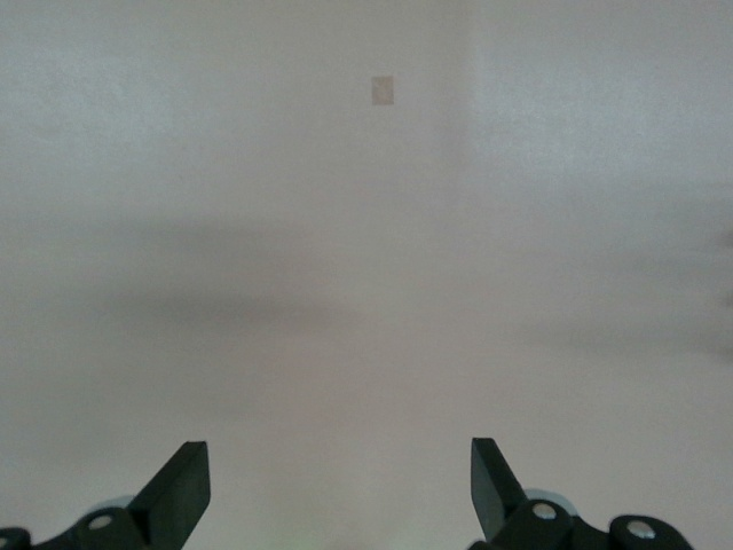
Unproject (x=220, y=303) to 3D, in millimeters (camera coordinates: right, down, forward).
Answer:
(-185, 29, 548)

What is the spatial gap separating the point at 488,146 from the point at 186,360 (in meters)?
0.453

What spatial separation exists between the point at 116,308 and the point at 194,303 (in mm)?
100

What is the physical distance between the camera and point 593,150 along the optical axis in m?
0.498

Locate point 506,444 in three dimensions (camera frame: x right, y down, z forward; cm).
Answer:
(18.1, 21.7, 58.6)

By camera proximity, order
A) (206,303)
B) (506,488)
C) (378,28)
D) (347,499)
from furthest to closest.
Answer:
1. (347,499)
2. (206,303)
3. (378,28)
4. (506,488)

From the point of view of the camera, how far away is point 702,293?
534 mm

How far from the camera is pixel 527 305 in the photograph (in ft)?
1.778

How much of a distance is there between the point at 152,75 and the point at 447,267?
398 mm

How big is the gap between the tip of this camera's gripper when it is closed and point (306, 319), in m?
0.393

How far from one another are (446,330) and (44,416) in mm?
546

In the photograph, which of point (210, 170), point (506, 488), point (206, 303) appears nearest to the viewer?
point (506, 488)

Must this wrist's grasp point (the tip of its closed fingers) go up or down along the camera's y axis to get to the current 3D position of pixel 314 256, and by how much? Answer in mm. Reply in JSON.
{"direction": "up", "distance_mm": 91}

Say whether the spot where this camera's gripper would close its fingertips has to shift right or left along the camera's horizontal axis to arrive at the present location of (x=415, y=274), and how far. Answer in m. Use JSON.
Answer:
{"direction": "right", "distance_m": 0.065}

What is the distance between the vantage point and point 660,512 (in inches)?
23.83

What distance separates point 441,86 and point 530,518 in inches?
18.52

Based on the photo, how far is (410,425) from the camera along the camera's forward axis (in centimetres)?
58.2

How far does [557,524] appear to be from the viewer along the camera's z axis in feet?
0.324

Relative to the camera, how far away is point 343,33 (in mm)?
475

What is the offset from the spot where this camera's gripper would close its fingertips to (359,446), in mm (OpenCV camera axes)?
(-4, 160, 427)

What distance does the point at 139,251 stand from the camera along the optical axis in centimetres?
53.5

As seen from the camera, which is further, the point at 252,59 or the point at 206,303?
the point at 206,303

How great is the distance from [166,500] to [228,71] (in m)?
0.479

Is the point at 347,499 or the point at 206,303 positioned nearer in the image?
the point at 206,303

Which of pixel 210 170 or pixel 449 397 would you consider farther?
pixel 449 397

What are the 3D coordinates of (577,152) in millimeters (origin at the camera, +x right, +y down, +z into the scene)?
(235, -144, 499)

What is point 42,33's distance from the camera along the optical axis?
481mm
